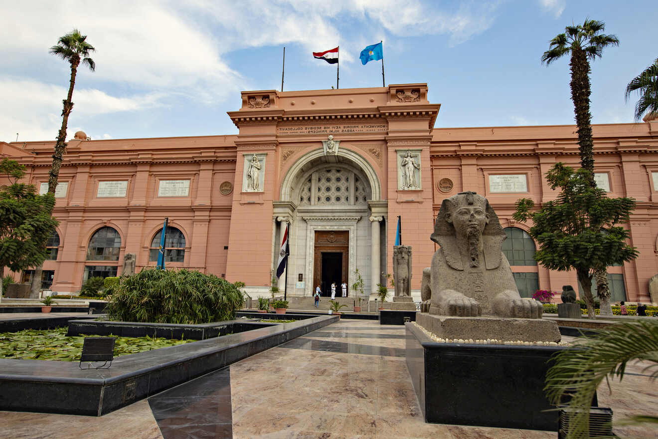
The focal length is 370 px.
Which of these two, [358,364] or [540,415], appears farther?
[358,364]

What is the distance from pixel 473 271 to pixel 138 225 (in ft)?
83.0

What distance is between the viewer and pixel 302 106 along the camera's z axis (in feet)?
78.1

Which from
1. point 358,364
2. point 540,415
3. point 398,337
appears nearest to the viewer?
point 540,415

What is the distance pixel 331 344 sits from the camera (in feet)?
22.2

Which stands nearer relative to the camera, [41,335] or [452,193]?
[41,335]

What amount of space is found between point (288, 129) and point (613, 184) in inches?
792

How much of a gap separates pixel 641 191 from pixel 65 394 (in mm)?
28196

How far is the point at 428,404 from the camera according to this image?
288 centimetres

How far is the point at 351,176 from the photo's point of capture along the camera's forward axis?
79.2ft

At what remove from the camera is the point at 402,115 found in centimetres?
2211

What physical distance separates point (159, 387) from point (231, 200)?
2194cm

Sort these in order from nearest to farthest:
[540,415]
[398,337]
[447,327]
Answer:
1. [540,415]
2. [447,327]
3. [398,337]

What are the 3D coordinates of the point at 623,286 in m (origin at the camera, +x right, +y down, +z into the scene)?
(16.53, 3.73, 20.77)

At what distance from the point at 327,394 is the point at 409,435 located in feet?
3.54

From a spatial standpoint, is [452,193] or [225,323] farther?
[452,193]

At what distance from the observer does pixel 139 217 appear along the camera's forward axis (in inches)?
985

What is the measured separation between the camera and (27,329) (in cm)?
745

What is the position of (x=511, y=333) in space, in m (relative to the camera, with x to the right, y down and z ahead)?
(1.55, 0.97, 3.16)

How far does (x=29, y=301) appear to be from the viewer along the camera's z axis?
16.6 metres

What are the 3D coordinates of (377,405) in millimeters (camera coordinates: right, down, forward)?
(423, 1633, 3258)

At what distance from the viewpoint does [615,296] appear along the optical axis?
20750 mm

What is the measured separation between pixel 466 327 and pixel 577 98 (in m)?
15.4
